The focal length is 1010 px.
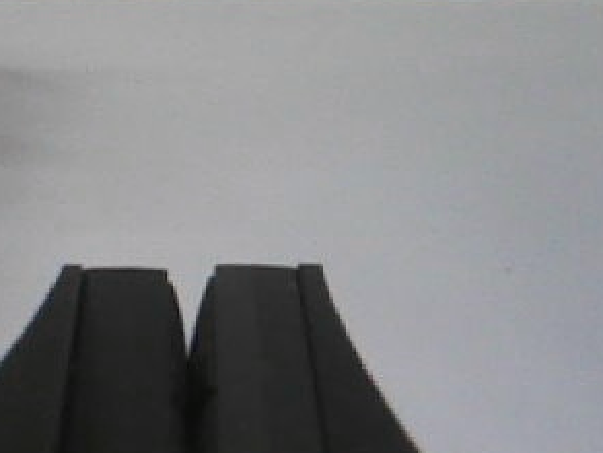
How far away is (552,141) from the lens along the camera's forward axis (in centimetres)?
152.5

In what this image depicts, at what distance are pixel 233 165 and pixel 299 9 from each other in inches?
17.08

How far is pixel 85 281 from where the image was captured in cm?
14.3

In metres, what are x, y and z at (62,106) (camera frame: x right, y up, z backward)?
(-0.378, 0.188, -1.588)

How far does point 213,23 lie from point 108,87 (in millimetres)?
244

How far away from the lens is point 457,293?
1.316 meters

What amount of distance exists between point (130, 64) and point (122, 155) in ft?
0.763

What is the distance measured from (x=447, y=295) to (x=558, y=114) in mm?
414

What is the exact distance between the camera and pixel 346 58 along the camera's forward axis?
1.678 m

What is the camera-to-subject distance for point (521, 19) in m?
1.754

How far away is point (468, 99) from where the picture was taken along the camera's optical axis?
1.597m

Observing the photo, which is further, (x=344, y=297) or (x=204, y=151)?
(x=204, y=151)

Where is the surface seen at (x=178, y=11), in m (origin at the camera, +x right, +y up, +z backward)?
(-0.218, 0.382, -1.784)

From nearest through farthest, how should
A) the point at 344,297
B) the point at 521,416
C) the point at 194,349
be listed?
the point at 194,349
the point at 521,416
the point at 344,297

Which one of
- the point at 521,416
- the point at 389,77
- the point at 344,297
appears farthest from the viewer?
the point at 389,77

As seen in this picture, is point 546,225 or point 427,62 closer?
point 546,225

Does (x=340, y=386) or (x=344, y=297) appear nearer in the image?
(x=340, y=386)

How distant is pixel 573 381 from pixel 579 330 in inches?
3.02

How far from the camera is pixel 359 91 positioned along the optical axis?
5.285 ft

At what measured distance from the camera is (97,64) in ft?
5.474

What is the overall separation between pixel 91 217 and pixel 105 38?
17.66 inches

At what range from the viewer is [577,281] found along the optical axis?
133.1cm

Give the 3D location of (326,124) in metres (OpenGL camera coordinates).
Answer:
(0.038, 0.154, -1.555)
